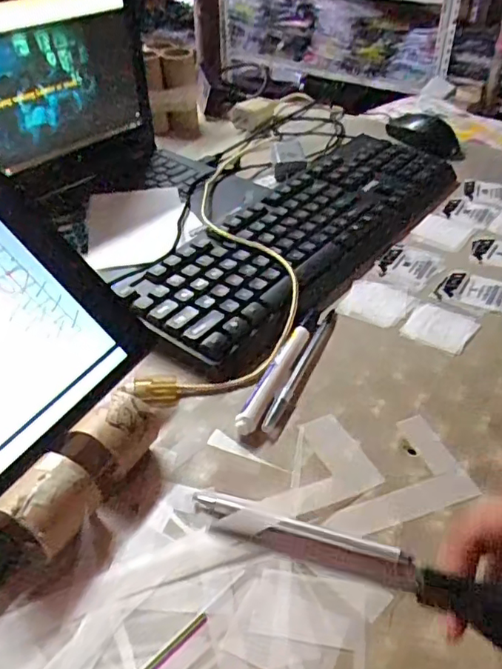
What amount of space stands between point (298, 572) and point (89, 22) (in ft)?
1.972

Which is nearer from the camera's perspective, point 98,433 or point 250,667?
point 250,667

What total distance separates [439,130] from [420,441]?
1.775 ft

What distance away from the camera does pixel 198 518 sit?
1.104 ft

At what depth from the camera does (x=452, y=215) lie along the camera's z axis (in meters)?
0.632

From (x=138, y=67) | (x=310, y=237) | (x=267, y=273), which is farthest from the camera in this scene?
(x=138, y=67)

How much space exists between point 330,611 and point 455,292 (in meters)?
0.324

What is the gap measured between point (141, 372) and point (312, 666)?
0.758 ft

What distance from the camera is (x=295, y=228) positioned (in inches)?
21.97

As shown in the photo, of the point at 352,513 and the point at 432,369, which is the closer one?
the point at 352,513

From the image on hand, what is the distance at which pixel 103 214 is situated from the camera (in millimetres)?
651

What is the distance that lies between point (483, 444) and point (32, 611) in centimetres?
29.1

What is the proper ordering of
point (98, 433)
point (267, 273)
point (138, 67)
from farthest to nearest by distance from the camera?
point (138, 67)
point (267, 273)
point (98, 433)

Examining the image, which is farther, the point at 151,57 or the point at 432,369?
the point at 151,57

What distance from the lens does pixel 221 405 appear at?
412 mm

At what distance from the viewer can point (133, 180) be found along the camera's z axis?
2.219 feet

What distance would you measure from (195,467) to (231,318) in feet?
0.436

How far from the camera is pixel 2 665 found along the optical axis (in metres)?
0.273

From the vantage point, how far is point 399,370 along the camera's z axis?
1.446ft

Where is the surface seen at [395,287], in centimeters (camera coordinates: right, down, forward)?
(13.6, -4.4, 52.7)

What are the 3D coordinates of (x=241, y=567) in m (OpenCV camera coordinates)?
(-0.005, 0.129, 0.310)

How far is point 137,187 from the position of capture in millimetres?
673

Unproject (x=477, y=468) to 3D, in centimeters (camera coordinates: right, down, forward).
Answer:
(14.7, 8.7, 36.1)
